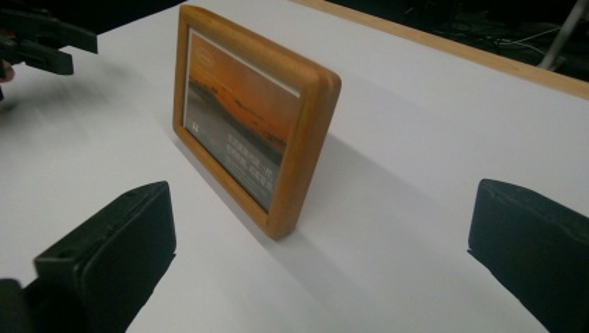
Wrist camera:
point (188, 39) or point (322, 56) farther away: point (322, 56)
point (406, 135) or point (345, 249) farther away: point (406, 135)
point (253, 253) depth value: 8.7 inches
